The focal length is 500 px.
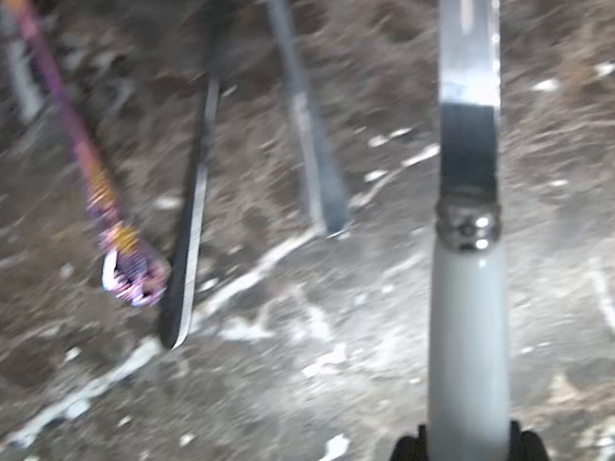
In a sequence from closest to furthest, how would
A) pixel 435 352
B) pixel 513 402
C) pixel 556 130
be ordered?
pixel 435 352 < pixel 556 130 < pixel 513 402

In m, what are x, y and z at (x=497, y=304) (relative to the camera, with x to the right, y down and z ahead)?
(0.030, 0.011, 0.077)

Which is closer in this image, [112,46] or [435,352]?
[435,352]

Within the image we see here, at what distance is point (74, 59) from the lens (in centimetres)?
20.5

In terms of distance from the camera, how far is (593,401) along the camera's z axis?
221 mm

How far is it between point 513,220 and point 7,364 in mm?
202

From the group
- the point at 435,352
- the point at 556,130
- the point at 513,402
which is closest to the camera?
the point at 435,352

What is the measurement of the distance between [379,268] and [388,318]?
0.071ft

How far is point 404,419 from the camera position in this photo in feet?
0.752

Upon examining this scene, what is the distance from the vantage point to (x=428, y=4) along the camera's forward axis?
0.187 metres

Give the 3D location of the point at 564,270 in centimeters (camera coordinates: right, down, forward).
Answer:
(11.5, 1.8, 20.8)

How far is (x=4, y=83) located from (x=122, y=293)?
81mm

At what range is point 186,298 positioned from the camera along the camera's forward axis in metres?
0.222

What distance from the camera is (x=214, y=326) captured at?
0.738 ft

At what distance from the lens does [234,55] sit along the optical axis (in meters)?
0.199

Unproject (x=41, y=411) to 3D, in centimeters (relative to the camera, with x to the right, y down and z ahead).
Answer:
(-9.5, 6.3, 23.8)

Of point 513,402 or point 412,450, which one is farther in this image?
point 513,402

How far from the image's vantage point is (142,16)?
0.653 feet

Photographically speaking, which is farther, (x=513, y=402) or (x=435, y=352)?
(x=513, y=402)

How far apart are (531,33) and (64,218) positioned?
0.192m

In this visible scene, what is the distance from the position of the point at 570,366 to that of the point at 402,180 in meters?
0.116

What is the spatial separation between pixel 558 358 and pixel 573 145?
0.308ft

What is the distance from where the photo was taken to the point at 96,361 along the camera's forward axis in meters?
0.232
